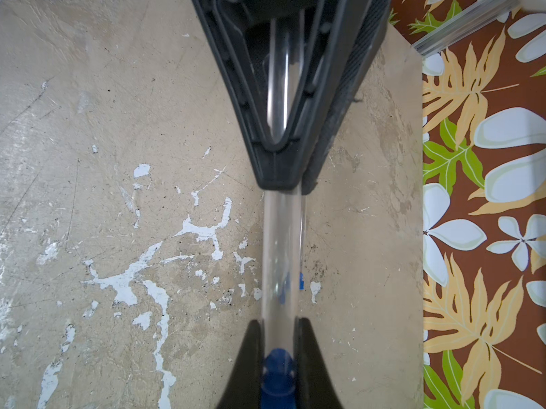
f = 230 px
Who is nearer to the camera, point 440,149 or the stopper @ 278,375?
the stopper @ 278,375
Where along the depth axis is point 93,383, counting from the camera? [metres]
0.207 m
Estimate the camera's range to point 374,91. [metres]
0.474 m
